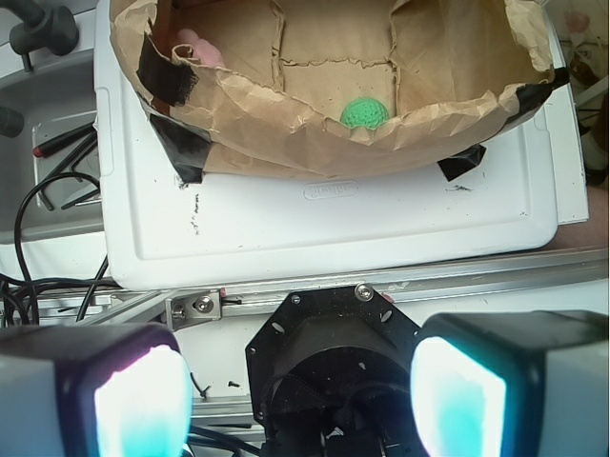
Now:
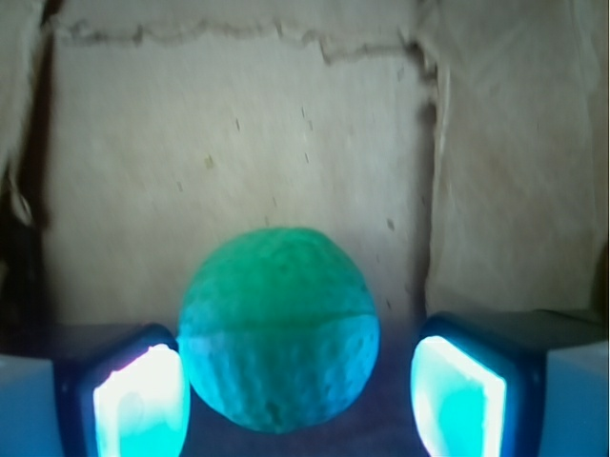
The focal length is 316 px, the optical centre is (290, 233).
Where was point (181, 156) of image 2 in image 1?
[323, 98]
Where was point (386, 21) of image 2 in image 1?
[380, 54]
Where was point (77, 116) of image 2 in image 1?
[293, 88]
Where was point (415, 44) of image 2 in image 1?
[389, 61]
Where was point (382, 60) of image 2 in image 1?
[380, 66]
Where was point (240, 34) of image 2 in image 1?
[337, 62]
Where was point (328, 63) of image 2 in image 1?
[364, 68]
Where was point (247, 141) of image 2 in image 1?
[342, 93]
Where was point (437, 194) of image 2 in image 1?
[397, 103]
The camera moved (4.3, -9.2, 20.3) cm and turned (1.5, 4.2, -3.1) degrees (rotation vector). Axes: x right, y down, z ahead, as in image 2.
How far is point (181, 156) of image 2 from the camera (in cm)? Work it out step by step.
Same point in image 1: (323, 98)
Lens distortion: small
With the camera's turn undone = (323, 98) rotated by (-1.5, -4.2, 3.1) degrees = (306, 110)
Shift in x = 306 - 181 = 125 px
Pixels from centre = 306 - 290 = 16 px
Depth = (focal length × move right - pixels from centre × move ahead) / shift = (316 × 4.3 - 16 × 20.3) / 125 = (1358.8 - 324.8) / 125 = 1034 / 125 = 8.3 cm
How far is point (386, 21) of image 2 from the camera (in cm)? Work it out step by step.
Same point in image 1: (380, 54)
Lens distortion: too large to triangulate
Estimated depth ≈ 8.2 cm
